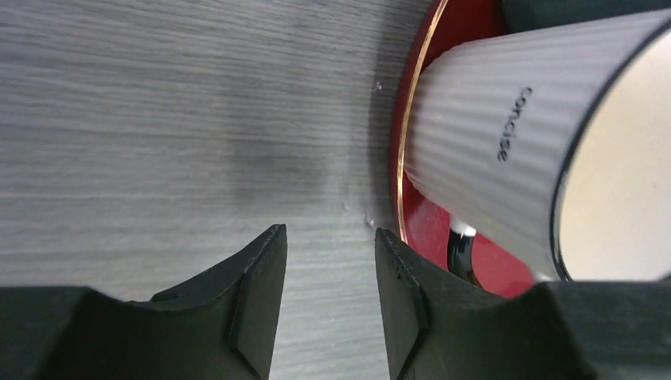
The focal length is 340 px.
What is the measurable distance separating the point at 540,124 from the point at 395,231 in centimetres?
11.1

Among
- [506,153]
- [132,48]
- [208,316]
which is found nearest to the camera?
[208,316]

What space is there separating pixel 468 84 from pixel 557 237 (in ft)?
0.208

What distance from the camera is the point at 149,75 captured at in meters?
0.133

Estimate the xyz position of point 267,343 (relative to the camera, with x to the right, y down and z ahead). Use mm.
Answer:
(-22, 48, 109)

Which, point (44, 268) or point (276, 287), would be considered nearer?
point (276, 287)

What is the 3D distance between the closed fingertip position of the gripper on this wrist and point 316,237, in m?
0.032

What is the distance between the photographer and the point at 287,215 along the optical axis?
0.561 feet

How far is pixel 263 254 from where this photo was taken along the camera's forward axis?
0.347ft

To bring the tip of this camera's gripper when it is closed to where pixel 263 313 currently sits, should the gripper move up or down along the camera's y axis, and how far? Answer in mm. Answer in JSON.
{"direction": "down", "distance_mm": 18}

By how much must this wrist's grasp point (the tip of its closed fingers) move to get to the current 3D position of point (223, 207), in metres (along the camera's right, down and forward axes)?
(-0.050, -0.011, 0.010)

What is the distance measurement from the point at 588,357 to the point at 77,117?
0.536ft

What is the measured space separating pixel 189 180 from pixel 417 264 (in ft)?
0.346

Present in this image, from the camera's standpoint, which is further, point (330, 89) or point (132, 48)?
point (330, 89)

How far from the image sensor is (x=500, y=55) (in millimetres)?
121

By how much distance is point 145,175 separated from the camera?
0.144 metres

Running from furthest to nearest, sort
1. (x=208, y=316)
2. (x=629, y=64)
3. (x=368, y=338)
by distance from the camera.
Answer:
(x=368, y=338), (x=629, y=64), (x=208, y=316)

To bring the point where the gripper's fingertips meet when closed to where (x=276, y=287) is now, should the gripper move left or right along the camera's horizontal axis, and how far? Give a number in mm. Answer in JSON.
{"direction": "left", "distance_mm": 19}

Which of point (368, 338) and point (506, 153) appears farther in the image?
point (368, 338)

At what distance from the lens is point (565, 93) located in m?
0.090

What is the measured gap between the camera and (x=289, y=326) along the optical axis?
193mm

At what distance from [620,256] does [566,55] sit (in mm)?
64

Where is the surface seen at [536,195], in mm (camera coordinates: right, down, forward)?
(56, 1, 94)

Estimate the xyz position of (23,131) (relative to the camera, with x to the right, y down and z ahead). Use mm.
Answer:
(-116, -23, 126)

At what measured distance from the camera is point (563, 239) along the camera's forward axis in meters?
0.093

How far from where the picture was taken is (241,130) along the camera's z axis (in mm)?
151

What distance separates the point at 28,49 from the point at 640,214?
0.684 feet
